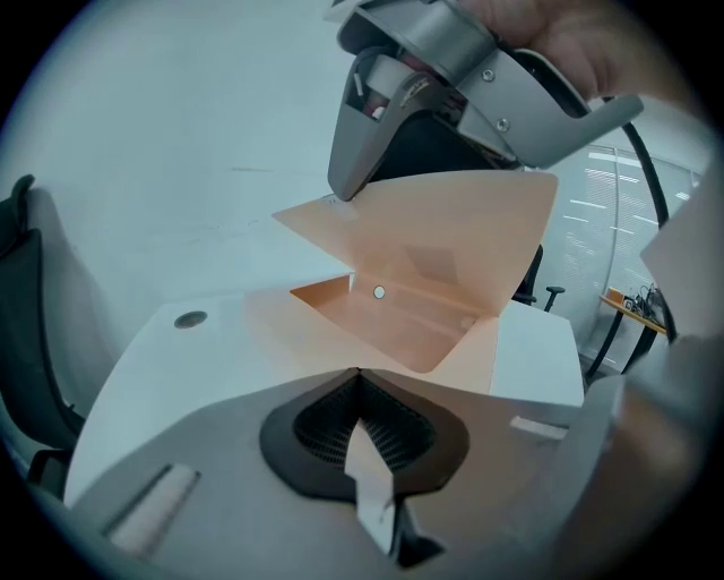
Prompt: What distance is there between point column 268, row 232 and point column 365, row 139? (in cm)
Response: 40.8

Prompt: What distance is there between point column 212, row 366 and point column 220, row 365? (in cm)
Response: 1.1

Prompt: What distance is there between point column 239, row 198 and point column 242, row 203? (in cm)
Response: 1.4

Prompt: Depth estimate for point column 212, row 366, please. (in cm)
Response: 16.9

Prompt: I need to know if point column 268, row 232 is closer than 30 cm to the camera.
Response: No.

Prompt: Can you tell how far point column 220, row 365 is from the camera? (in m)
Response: 0.176

